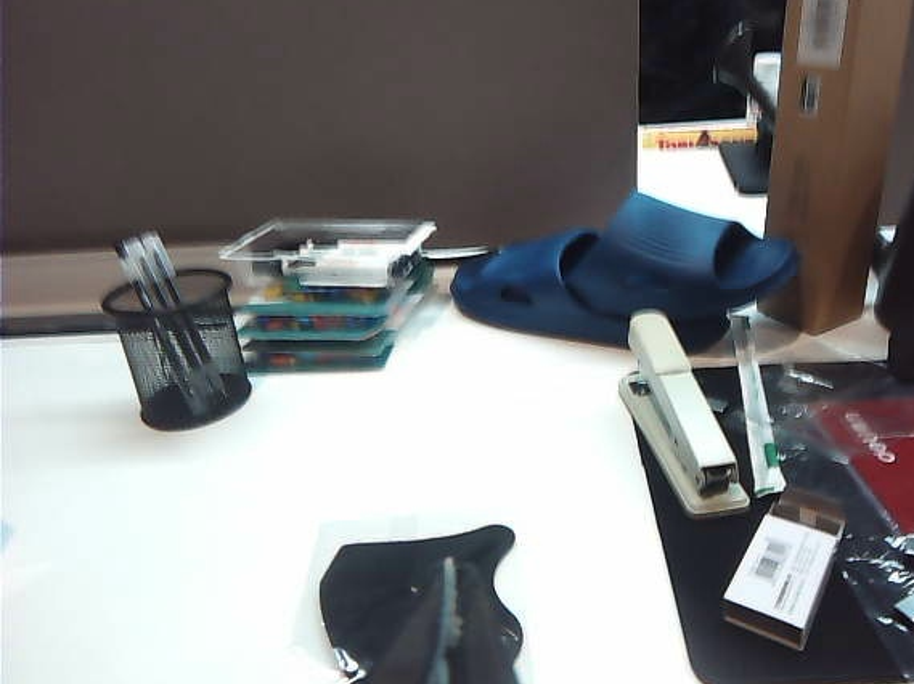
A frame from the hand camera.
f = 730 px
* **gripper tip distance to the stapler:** 392mm
